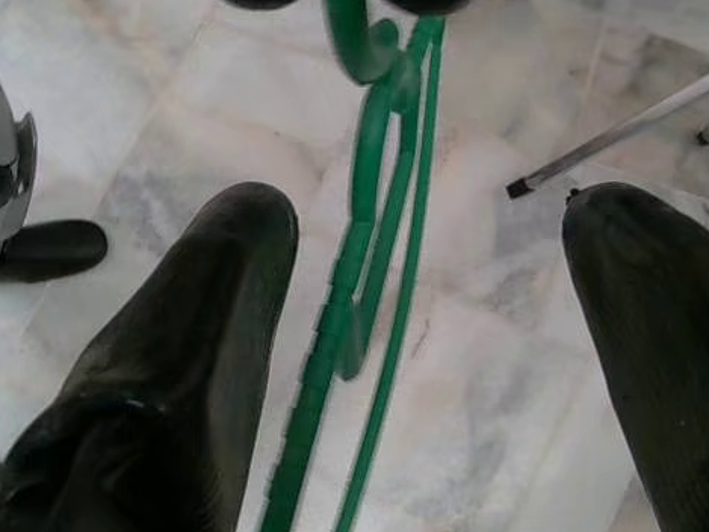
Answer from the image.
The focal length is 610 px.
Operator: Hey, which is nearer the camera, pixel (597,192) or pixel (8,312)?
Robot: pixel (597,192)
Operator: In this image, which is closer: pixel (53,337) or pixel (34,425)?
Robot: pixel (34,425)
Operator: How far is pixel (597,192) to pixel (591,436) in cm? Just the number.
Robot: 80.1
Operator: What's the distance from my viewpoint to pixel (482,162) in cm? Just the number.
Robot: 89.2
